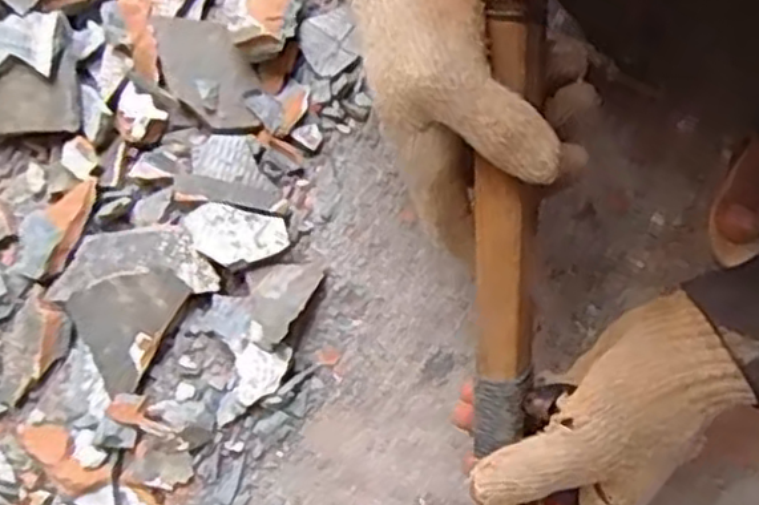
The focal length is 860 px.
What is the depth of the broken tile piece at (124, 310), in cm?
47.7
